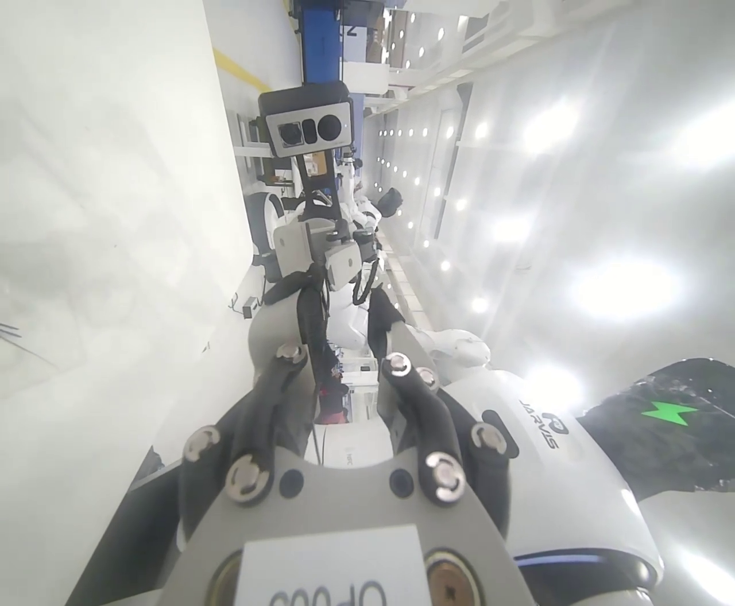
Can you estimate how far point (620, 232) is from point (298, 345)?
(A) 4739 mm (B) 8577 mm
A
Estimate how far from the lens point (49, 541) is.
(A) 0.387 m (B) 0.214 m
B
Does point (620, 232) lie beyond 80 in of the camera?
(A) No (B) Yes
B
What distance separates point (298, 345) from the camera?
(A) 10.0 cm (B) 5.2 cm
A
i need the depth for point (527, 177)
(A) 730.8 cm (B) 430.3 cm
B
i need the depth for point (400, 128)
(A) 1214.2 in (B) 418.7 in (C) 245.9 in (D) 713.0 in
C
